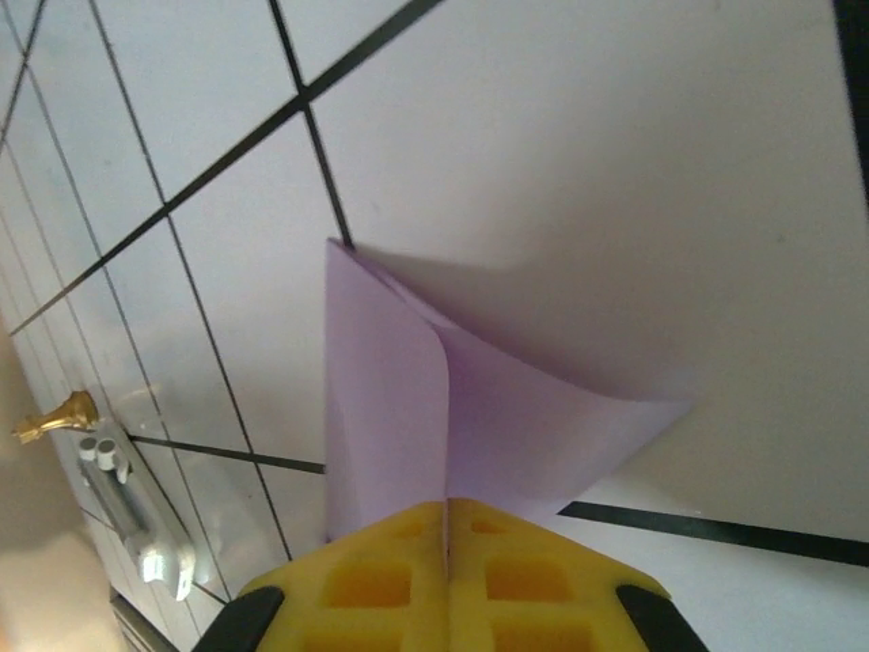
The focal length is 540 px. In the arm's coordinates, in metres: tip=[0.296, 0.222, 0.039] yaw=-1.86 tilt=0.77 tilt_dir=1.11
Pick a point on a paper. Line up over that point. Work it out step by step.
Paper: at (436, 414)
Going straight down, the gripper lands at: (519, 475)
Offset right in the picture ≈ -0.023 m
Offset up in the picture ≈ 0.006 m
Picture right, in the arm's axes = (cos(yaw), sin(yaw)) = (cos(-1.86), sin(-1.86)) = (-0.285, -0.958)
Picture up, in the arm's axes = (-sin(yaw), cos(yaw)) = (0.958, -0.285)
Move = offset right × picture right + offset up × picture up = -0.023 × (-0.285, -0.958) + 0.006 × (0.958, -0.285) = (0.012, 0.020) m
New position = tip + move = (0.296, 0.222) + (0.012, 0.020) = (0.308, 0.242) m
Length of the move = √(0.012² + 0.020²) = 0.023 m
Lined up already (within 0.02 m)? 0.023 ≥ 0.02, so no
